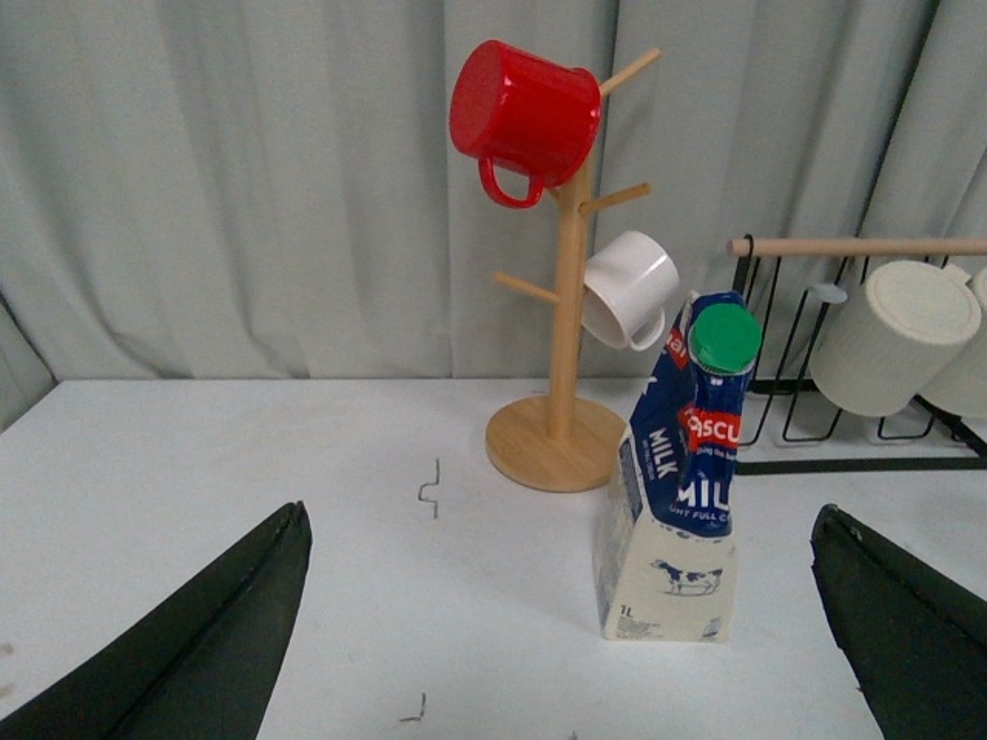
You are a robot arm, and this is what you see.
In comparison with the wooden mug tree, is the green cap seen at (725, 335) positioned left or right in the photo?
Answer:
right
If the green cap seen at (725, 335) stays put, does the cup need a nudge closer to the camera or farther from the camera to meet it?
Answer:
closer
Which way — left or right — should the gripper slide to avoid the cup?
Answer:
left
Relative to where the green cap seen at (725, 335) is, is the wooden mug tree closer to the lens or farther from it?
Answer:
farther
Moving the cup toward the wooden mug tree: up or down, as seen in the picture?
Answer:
down
